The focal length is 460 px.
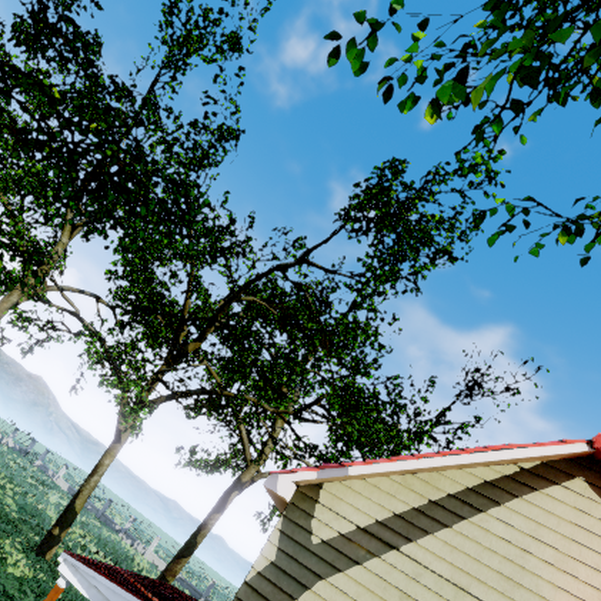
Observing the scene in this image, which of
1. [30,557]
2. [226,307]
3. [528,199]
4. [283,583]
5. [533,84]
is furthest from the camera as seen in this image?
[226,307]

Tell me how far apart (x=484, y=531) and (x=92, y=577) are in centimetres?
678

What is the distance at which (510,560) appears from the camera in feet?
24.0

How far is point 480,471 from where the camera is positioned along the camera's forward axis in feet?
26.7

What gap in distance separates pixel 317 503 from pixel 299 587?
136 centimetres

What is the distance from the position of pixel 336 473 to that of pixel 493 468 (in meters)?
2.65

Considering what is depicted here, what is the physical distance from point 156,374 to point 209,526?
1079 cm

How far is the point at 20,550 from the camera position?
56.4 ft

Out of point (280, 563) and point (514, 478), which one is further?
point (514, 478)

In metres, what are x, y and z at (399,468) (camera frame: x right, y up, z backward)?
(1.63, -2.93, -8.00)

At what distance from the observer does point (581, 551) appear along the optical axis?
732 centimetres

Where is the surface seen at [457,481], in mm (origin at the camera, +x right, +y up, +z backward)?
(2614, -3138, -8065)

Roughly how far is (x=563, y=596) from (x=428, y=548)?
1.85m

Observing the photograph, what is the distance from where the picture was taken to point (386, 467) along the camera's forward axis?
803 centimetres

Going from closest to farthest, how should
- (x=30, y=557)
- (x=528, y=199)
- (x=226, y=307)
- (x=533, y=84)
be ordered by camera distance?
1. (x=533, y=84)
2. (x=528, y=199)
3. (x=30, y=557)
4. (x=226, y=307)

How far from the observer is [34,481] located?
113 ft

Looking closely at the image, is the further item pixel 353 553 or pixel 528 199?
pixel 528 199

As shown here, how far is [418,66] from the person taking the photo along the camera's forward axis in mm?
6805

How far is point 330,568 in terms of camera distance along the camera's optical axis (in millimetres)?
7366

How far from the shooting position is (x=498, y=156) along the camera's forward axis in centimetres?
1285

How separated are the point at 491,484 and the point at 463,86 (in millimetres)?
6283

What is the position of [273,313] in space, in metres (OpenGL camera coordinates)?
(-1.62, -0.77, -24.33)

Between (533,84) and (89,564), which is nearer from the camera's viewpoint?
(533,84)
